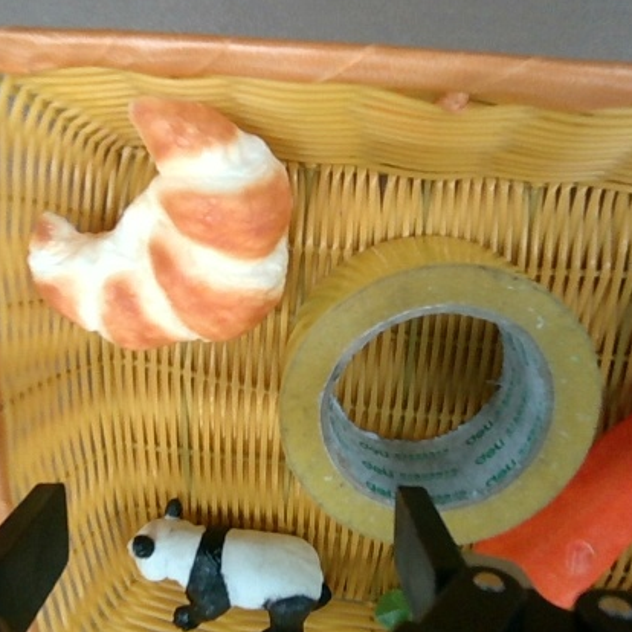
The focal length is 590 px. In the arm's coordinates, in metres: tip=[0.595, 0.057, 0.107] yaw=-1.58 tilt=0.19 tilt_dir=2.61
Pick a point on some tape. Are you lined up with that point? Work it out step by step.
Tape: at (301, 402)
Going straight down, the gripper lands at: (266, 380)
Offset right in the image ≈ 0.017 m
Offset up in the image ≈ 0.012 m, ignoring height (the point only appears below the landing spot because of the viewpoint)
Image right, in the arm's axes = (cos(yaw), sin(yaw)) = (cos(-1.58), sin(-1.58)) = (-0.009, -1.000)
Image up, in the arm's axes = (-sin(yaw), cos(yaw)) = (1.000, -0.009)
Move = offset right × image right + offset up × image up = 0.017 × (-0.009, -1.000) + 0.012 × (1.000, -0.009) = (0.012, -0.017) m
New position = tip + move = (0.595, 0.057) + (0.012, -0.017) = (0.607, 0.040) m
Length of the move = √(0.012² + (-0.017)²) = 0.021 m
Lined up (within 0.02 m)? 0.021 ≥ 0.02, so no
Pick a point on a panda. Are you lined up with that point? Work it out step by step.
Panda: at (232, 567)
Going straight down, the gripper lands at: (266, 380)
Offset right in the image ≈ -0.014 m
Offset up in the image ≈ -0.077 m
Image right, in the arm's axes = (cos(yaw), sin(yaw)) = (cos(-1.58), sin(-1.58)) = (-0.009, -1.000)
Image up, in the arm's axes = (-sin(yaw), cos(yaw)) = (1.000, -0.009)
Move = offset right × image right + offset up × image up = -0.014 × (-0.009, -1.000) + (-0.077) × (1.000, -0.009) = (-0.077, 0.015) m
New position = tip + move = (0.595, 0.057) + (-0.077, 0.015) = (0.518, 0.072) m
Length of the move = √((-0.077)² + 0.015²) = 0.078 m
Lined up (within 0.02 m)? 0.078 ≥ 0.02, so no
